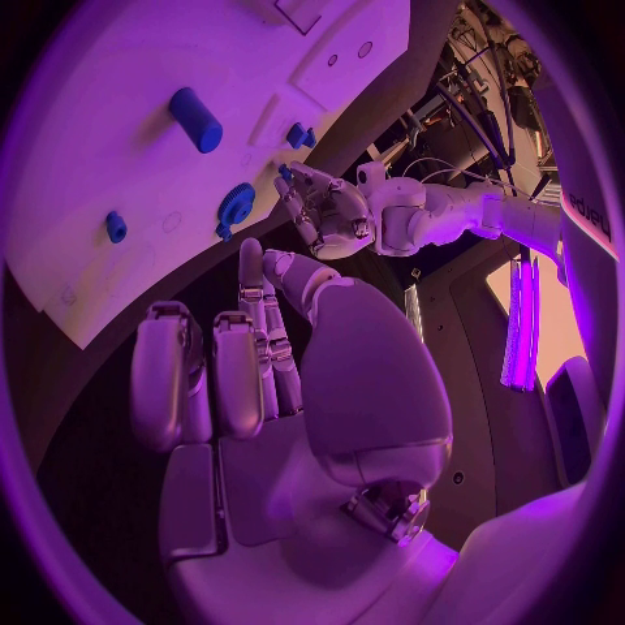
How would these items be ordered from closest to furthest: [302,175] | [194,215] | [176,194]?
[176,194]
[194,215]
[302,175]

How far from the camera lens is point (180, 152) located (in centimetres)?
9.5

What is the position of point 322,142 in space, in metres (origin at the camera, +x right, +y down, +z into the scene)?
(0.028, -0.268, 0.283)

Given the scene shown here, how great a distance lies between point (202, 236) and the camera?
22.0 centimetres

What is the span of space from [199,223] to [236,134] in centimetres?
10.6

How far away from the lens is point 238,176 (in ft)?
0.611

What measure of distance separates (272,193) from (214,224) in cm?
13.8

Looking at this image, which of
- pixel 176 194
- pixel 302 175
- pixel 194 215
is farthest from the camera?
pixel 302 175

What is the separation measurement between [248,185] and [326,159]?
27.1 centimetres

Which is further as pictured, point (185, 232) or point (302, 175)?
point (302, 175)

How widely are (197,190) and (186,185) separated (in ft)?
0.060

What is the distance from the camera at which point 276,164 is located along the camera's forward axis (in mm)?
233

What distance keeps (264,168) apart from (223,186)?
73 millimetres

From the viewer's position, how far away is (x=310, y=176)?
0.222 meters

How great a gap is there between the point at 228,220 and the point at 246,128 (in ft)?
0.376

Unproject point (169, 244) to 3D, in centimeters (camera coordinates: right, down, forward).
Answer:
(-16.5, -6.5, 16.5)

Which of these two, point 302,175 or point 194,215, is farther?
point 302,175

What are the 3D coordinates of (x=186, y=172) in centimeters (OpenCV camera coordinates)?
(-10.9, -10.1, 11.6)

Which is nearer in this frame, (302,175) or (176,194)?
(176,194)

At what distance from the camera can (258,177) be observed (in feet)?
0.741

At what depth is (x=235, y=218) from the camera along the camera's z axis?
22.2cm

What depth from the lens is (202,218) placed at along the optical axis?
7.43 inches

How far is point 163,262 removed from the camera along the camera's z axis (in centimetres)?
17.5
